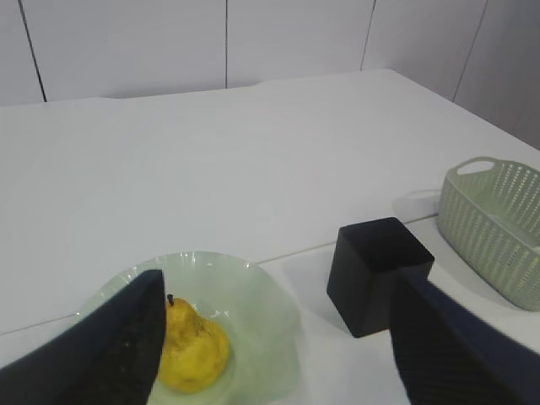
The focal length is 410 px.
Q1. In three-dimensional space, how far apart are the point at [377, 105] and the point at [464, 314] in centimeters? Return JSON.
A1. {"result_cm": 96.1}

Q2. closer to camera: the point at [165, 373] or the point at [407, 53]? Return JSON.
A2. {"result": "point at [165, 373]"}

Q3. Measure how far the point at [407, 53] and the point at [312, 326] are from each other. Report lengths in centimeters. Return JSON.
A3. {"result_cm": 99.6}

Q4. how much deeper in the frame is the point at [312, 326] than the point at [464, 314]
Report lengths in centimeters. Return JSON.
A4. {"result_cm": 37.9}

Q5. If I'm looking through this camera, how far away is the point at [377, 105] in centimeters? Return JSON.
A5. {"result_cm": 100.1}

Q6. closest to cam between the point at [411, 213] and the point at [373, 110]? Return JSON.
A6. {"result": "point at [411, 213]"}

